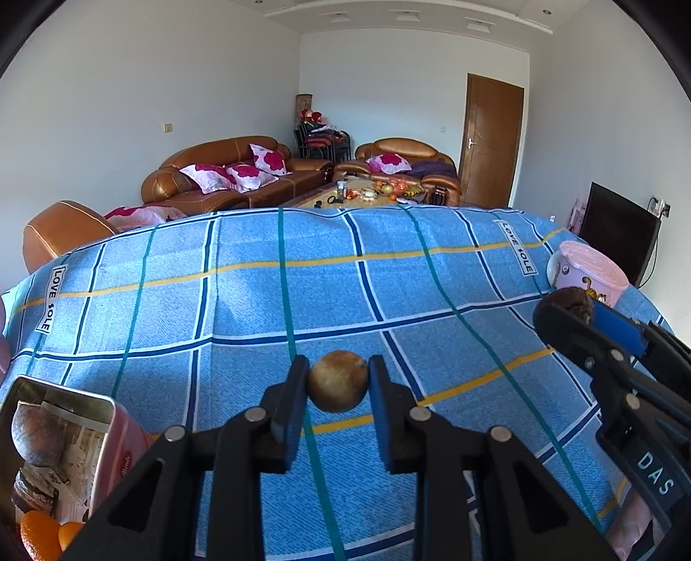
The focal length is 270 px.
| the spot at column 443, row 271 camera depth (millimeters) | 283 |
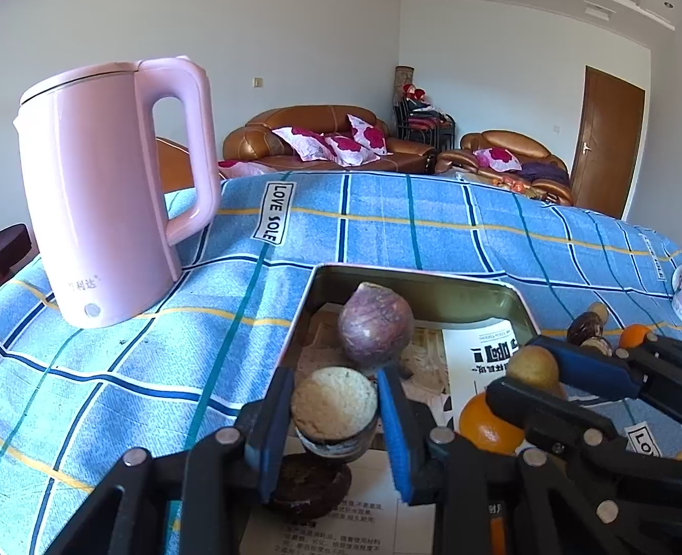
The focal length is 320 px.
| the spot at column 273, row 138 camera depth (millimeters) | 2155 |
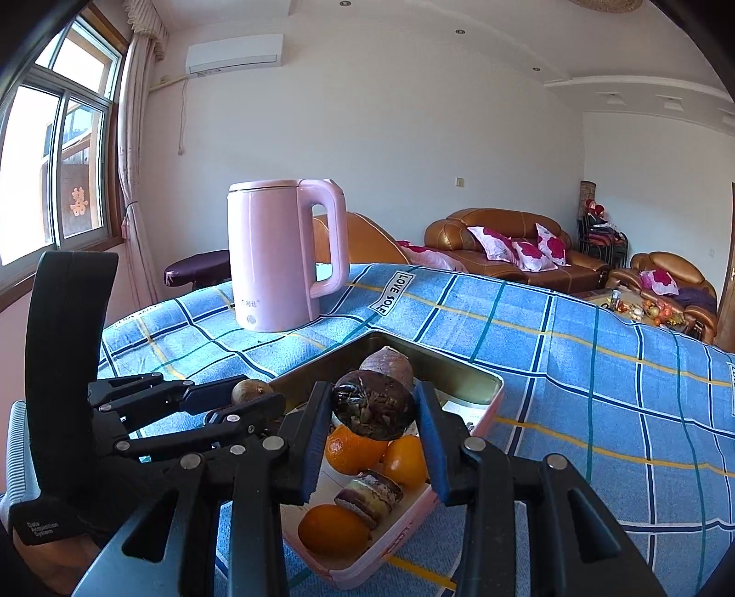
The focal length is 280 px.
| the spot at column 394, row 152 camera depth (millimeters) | 2177 |
